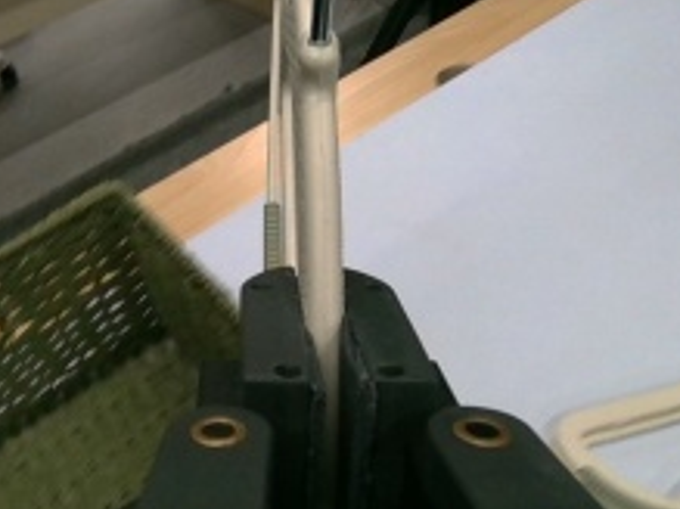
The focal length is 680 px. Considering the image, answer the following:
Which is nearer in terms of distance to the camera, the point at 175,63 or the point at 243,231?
the point at 243,231

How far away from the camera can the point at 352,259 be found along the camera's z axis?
468 millimetres

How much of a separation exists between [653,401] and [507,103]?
0.943ft

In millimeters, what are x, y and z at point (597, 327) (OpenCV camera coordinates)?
(150, 44, 423)

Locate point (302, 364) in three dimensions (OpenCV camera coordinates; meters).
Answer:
(-0.005, 0.013, 0.082)

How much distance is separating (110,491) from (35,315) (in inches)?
4.07

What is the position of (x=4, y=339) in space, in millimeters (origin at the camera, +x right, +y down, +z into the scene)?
(-178, 45, 336)

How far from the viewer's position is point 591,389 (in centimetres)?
39.3

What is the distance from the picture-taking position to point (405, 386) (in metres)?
0.080

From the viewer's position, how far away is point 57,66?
1.858 meters

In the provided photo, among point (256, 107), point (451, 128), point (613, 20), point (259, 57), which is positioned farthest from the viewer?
point (259, 57)

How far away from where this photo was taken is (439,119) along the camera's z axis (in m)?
0.572

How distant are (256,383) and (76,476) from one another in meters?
0.319

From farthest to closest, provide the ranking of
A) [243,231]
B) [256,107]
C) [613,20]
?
[256,107] → [613,20] → [243,231]

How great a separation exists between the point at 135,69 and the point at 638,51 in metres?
1.482

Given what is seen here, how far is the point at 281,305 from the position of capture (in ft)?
0.316

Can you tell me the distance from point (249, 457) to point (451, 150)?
1.628ft

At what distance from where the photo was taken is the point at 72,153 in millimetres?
1574

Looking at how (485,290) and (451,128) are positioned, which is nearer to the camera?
(485,290)

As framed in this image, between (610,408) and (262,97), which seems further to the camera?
(262,97)

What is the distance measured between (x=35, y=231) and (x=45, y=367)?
0.298 feet

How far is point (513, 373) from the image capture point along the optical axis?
0.400 metres

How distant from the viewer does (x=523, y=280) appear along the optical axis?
0.450 m
